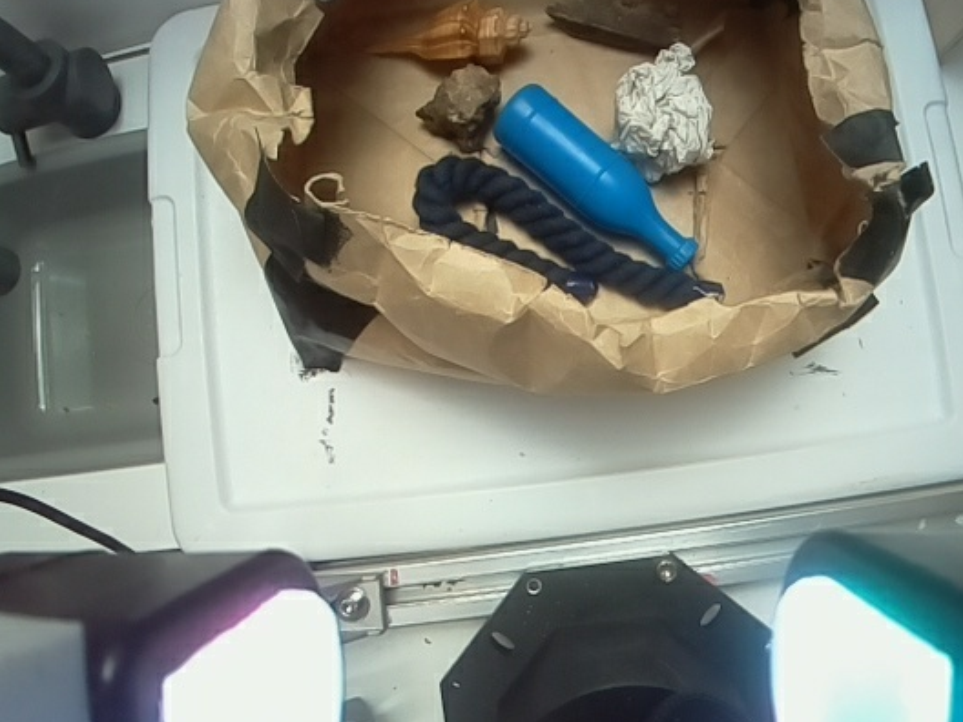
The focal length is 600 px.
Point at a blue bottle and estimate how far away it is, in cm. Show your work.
Pixel: (593, 172)
Edge pixels: (506, 105), (691, 261)
Apparent size = √((691 − 506)² + (261 − 105)²) = 242 px
Real size ≈ 11.4 cm
Distance from the camera = focal length × real size / apparent size = 600 × 11.4 / 242 = 28.3 cm
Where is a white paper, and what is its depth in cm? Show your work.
Pixel: (664, 106)
Edge pixels: (641, 64), (678, 171)
Apparent size = √((678 − 641)² + (171 − 64)²) = 113 px
Real size ≈ 5.2 cm
Distance from the camera = focal length × real size / apparent size = 600 × 5.2 / 113 = 27.6 cm
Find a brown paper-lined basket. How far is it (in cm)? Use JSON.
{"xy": [529, 321], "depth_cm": 18.6}
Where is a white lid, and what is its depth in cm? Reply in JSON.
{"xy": [584, 440], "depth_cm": 29.3}
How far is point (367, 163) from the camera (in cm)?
30.0
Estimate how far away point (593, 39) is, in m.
0.305
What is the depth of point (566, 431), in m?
0.294
